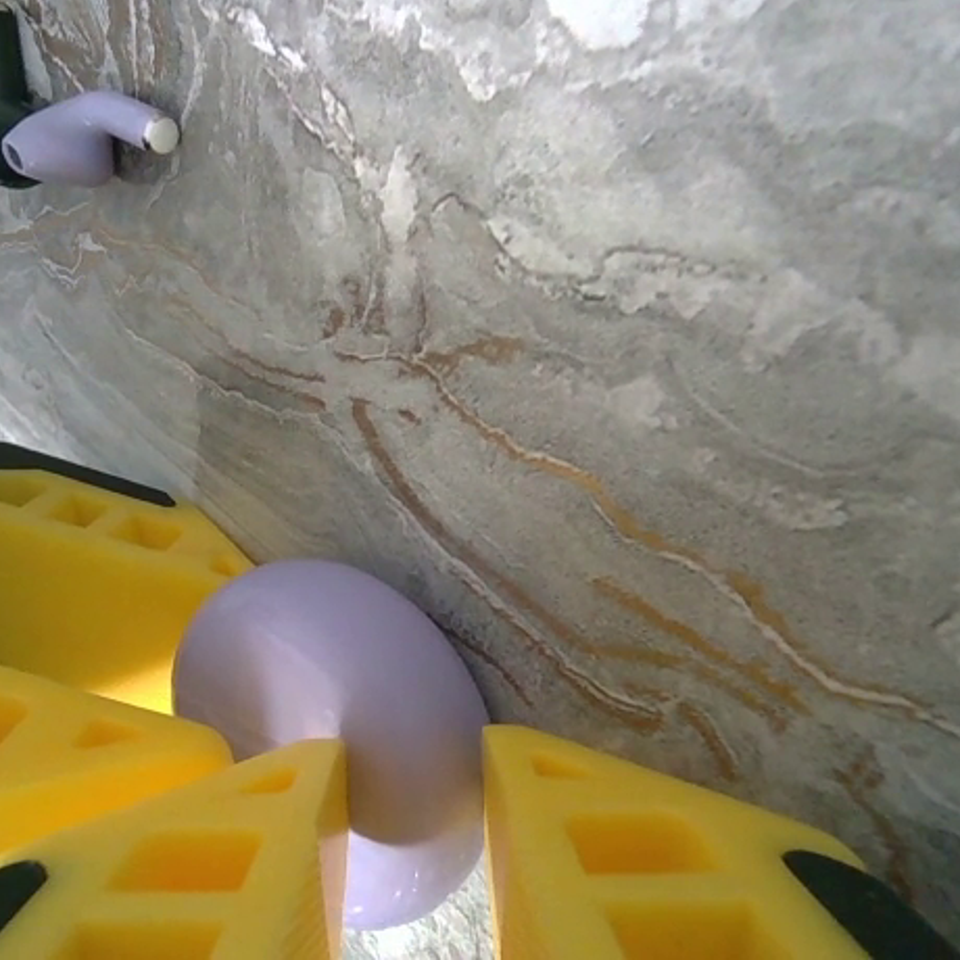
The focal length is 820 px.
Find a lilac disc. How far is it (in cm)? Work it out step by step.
Position in the image: (305, 648)
Opposite edges: (234, 581), (468, 869)
Apparent size = sqrt((468 - 234)**2 + (869 - 581)**2) = 371 px
Real size ~ 4.5 cm
Depth = focal length * real size / apparent size = 820 * 4.5 / 371 = 9.9 cm
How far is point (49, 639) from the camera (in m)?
0.13
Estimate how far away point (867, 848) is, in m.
0.07
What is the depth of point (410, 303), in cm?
9.4
